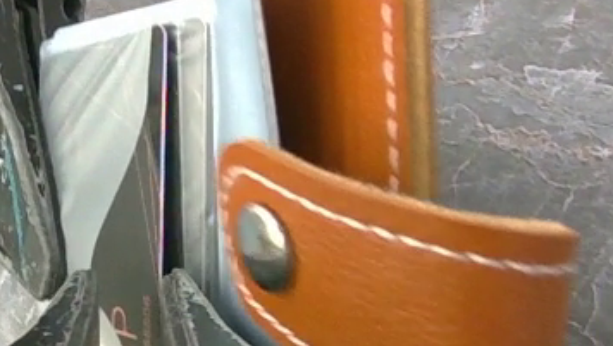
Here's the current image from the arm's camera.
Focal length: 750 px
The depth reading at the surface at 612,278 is 8.0 in.
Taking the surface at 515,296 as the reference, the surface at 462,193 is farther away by 6.1 in.
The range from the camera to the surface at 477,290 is 3.0 in.
